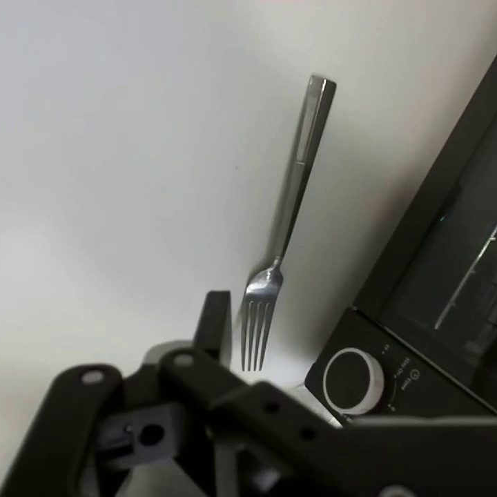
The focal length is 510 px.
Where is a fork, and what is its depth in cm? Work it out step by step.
Pixel: (292, 208)
Endpoints: (243, 368), (319, 76)
Span in pixels = √((319 - 243)² + (368 - 76)²) = 302 px
Actual span ≈ 21.5 cm
Depth = focal length × actual span / span in pixels = 510 × 21.5 / 302 = 36.3 cm
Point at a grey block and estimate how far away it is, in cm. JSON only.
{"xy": [168, 417], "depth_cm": 11.3}
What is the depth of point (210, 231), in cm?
33.5
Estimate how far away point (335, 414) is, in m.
0.34
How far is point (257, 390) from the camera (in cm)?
9.6
